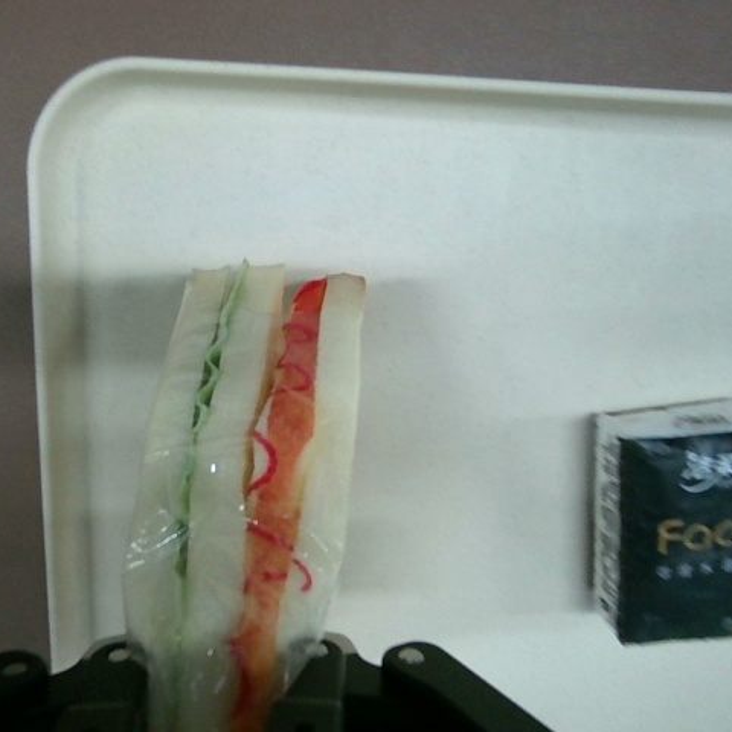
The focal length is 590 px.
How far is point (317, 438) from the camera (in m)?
0.130
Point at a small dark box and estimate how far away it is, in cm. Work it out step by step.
Location: (688, 520)
Edge pixels: (691, 403), (691, 639)
Span in pixels = 639 - 403 = 236 px
True span ≈ 8.2 cm
Depth = focal length × true span / span in pixels = 590 × 8.2 / 236 = 20.5 cm
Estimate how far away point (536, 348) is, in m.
0.199
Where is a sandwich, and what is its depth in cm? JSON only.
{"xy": [250, 505], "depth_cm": 12.1}
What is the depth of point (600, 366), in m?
0.201
